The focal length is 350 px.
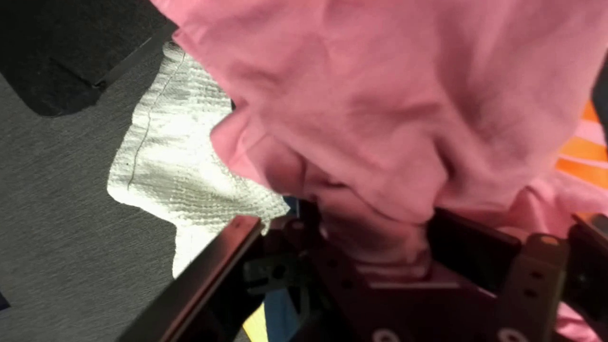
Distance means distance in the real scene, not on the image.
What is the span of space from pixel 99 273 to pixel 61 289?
0.205 meters

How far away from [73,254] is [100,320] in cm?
28.2

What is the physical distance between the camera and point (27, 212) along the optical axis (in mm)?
1210

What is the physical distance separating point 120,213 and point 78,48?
3.502ft

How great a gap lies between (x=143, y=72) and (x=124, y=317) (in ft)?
2.935

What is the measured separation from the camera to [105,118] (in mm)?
1049

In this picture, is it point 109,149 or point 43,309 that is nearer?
point 109,149

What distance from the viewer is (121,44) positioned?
0.666ft

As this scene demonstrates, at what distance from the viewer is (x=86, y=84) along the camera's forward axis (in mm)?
215

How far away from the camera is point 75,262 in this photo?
4.076 feet

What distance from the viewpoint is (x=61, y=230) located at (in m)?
1.208

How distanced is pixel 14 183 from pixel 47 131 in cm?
25.6

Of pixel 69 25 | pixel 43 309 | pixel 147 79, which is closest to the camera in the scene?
pixel 69 25

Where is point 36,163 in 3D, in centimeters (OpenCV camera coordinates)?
(-87.1, -3.0, 113.7)

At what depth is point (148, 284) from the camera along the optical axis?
47.78 inches

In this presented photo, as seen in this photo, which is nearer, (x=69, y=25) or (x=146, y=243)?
(x=69, y=25)

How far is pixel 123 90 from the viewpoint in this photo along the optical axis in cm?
101.6

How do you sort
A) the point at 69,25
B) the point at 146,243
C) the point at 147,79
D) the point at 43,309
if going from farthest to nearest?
the point at 43,309
the point at 146,243
the point at 147,79
the point at 69,25

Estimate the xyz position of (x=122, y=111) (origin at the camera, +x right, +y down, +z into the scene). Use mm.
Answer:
(-539, -180, 1036)

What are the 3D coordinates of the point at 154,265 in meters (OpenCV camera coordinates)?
(-0.510, 0.317, 1.185)

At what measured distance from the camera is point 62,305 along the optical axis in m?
1.326

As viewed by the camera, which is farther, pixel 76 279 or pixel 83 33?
pixel 76 279

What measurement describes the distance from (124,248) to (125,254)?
0.025m
